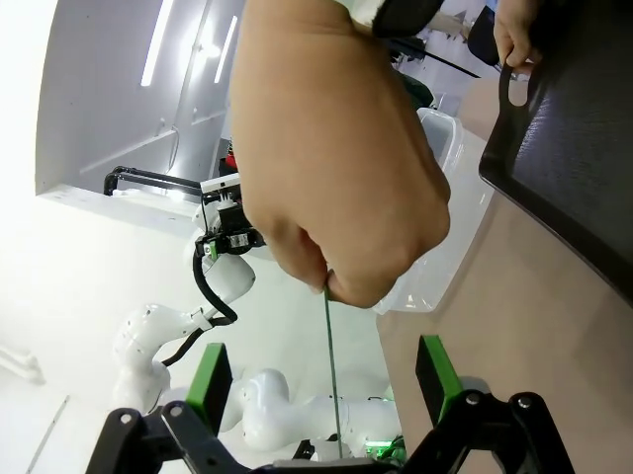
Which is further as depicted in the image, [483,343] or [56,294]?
[56,294]

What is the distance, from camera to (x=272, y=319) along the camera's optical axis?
1969mm

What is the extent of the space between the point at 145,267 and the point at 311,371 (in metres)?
1.17

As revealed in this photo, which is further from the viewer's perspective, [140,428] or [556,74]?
[556,74]

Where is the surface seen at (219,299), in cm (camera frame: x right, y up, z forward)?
(-18.8, -10.5, 66.4)

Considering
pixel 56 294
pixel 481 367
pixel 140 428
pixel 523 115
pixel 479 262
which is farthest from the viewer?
pixel 56 294

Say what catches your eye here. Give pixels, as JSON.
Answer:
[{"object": "PCB", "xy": [332, 365]}]

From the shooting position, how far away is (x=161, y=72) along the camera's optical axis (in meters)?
2.96

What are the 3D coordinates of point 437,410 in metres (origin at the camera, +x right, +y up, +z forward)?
(0.042, -0.058, 0.111)

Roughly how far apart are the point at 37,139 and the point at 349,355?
224.4 centimetres

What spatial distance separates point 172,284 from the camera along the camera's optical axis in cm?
188.0

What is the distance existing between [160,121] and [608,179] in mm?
3923

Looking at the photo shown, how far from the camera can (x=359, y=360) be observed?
209.5 cm

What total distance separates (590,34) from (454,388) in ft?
1.26

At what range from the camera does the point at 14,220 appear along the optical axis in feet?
5.59

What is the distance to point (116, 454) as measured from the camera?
77 millimetres

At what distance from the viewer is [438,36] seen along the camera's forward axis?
120.46 inches

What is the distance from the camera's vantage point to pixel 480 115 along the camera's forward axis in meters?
0.56
